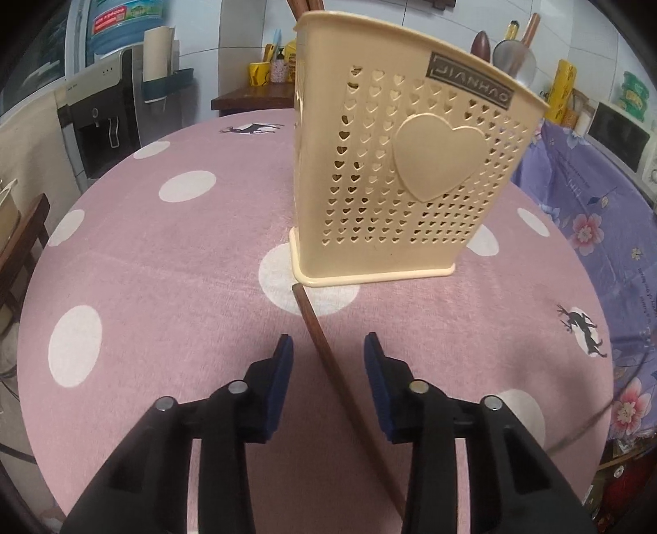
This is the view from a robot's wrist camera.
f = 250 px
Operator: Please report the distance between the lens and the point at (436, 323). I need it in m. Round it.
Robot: 0.16 metres.
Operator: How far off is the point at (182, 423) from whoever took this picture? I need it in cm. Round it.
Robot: 6 centimetres.
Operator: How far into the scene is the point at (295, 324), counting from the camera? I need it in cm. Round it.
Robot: 15 centimetres.
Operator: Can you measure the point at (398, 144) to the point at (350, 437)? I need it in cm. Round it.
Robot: 14 centimetres.
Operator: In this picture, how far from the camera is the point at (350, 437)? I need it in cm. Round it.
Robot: 11 centimetres.
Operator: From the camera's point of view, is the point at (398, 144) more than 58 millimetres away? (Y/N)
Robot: Y.
